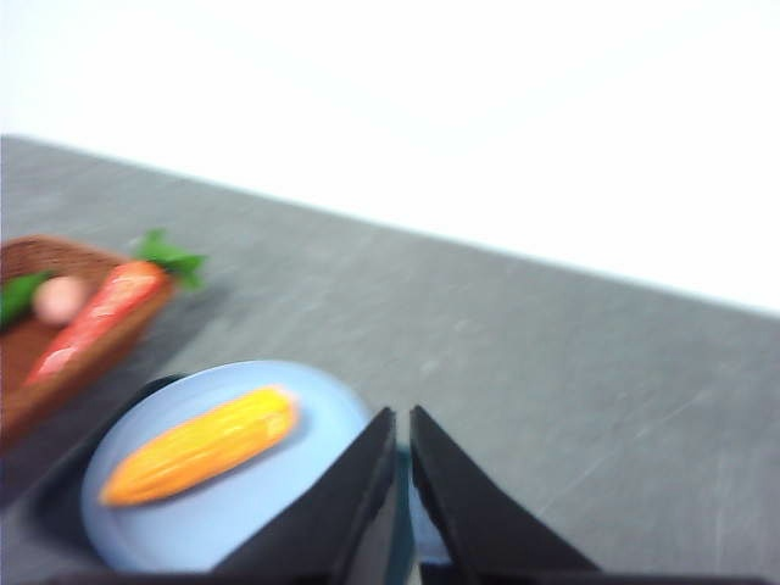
the corn at (201, 445) to the plate at (183, 519) dist: 52 millimeters
the corn measured width: 44 millimeters
